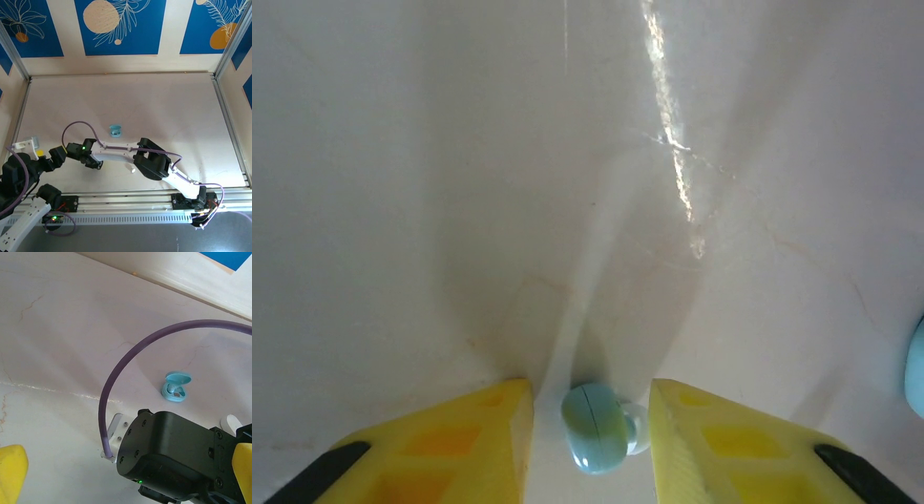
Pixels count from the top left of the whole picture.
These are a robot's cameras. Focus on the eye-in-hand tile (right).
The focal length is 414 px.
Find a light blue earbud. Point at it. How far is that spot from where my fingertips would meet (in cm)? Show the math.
Where the fingertips would meet: at (591, 399), depth ≈ 9.4 cm
Light blue earbud: at (596, 428), depth ≈ 8.6 cm
Forward = object depth - fingertip depth = 8.6 - 9.4 = -0.8 cm
Right of the fingertips ≈ 0.1 cm
Down from the fingertips ≈ 0.3 cm
Distance = √(forward² + right² + down²) = √((-0.8)² + 0.1² + 0.3²) = 0.9 cm
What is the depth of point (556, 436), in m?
0.101
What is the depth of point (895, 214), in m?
0.118
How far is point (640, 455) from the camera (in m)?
0.116
